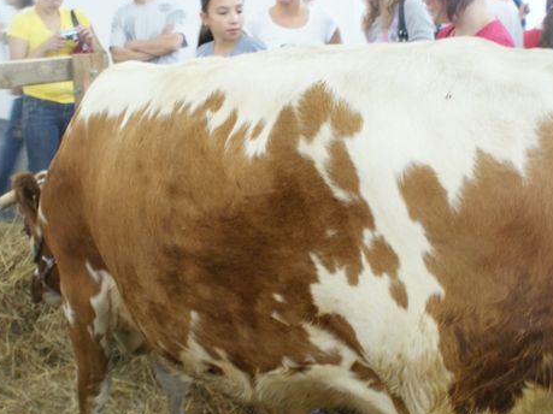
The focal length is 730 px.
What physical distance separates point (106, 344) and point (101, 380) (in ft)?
0.53

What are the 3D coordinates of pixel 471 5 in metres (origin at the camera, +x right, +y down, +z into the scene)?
(0.72, -0.75, 2.76)

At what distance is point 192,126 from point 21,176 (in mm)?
1237

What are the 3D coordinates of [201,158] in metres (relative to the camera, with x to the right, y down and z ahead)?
(-0.18, -0.12, 1.74)

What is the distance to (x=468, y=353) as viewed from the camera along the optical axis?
4.46 feet

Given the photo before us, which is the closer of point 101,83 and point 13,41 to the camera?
point 101,83

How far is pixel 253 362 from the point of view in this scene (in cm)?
183

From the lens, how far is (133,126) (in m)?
2.09

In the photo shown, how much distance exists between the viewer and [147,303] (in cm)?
210

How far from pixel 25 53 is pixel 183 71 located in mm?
2932

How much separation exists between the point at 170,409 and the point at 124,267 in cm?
86

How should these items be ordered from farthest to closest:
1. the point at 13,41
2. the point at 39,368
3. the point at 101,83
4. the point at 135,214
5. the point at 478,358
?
the point at 13,41, the point at 39,368, the point at 101,83, the point at 135,214, the point at 478,358

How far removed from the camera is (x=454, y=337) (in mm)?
1364

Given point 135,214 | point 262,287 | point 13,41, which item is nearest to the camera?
point 262,287

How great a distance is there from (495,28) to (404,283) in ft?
5.62

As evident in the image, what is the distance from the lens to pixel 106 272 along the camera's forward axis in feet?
7.90

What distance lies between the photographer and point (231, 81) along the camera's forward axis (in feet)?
5.95

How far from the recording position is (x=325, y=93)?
5.00ft

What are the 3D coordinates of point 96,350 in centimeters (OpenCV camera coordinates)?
(-65, 52, 258)

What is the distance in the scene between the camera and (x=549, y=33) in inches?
132

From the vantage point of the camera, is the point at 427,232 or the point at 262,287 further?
the point at 262,287

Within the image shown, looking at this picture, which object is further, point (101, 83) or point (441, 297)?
point (101, 83)

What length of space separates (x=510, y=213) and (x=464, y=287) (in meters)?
0.16
